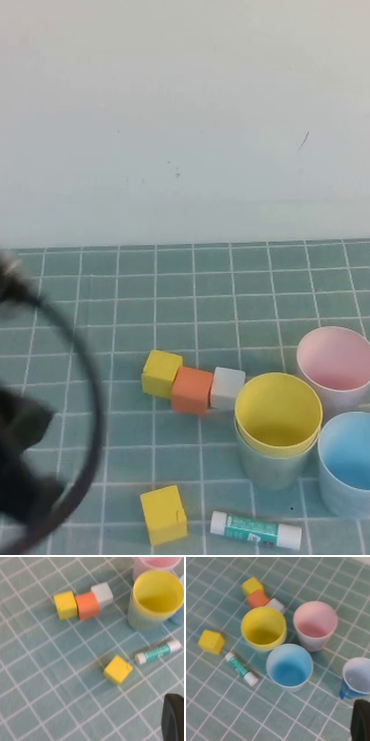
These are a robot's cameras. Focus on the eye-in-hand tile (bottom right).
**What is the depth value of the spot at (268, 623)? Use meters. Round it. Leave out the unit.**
0.45

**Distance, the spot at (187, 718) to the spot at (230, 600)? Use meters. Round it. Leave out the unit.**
0.28

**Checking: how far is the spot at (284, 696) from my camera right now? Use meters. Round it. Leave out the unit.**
0.46

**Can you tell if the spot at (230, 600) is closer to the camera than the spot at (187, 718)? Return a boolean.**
false

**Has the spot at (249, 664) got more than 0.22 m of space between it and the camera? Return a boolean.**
true

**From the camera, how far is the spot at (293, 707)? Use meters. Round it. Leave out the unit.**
0.45

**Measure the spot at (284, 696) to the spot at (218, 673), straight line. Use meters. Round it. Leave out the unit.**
0.14

